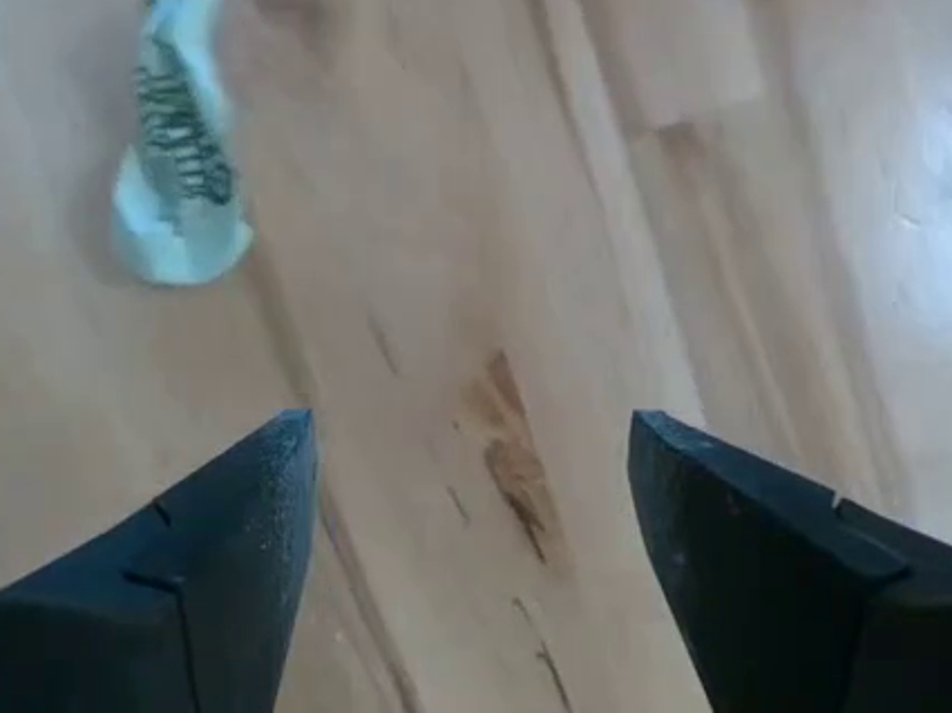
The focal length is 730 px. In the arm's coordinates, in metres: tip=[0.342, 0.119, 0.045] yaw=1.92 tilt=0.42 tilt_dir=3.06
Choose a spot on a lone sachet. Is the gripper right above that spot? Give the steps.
Lone sachet: at (182, 144)
Spot straight below the gripper: (414, 401)
Gap right in the image ≈ -0.049 m
Gap up in the image ≈ 0.054 m
Image right, in the arm's axes = (cos(yaw), sin(yaw)) = (cos(1.92), sin(1.92)) = (-0.342, 0.940)
Image up, in the arm's axes = (-sin(yaw), cos(yaw)) = (-0.940, -0.342)
Move = gap right × image right + gap up × image up = -0.049 × (-0.342, 0.940) + 0.054 × (-0.940, -0.342) = (-0.034, -0.065) m
New position = tip + move = (0.342, 0.119) + (-0.034, -0.065) = (0.308, 0.054) m
Length of the move = √((-0.034)² + (-0.065)²) = 0.073 m
Lined up (within 0.02 m)? 0.073 ≥ 0.02, so no
